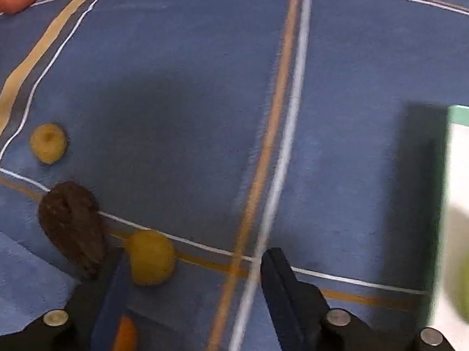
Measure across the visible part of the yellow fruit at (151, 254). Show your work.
True span ≈ 2.7 cm
Endpoints: (144, 229), (159, 283)
Span in pixels = √((159 - 144)² + (283 - 229)²) = 56 px
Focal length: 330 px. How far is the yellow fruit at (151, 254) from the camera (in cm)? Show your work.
Distance = focal length · true span / span in pixels = 330 · 2.7 / 56 = 15.9 cm
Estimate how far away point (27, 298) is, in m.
0.168
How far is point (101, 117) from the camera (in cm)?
21.4
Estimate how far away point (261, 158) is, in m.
0.172
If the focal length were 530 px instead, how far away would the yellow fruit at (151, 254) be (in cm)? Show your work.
Distance = focal length · true span / span in pixels = 530 · 2.7 / 56 = 25.6 cm
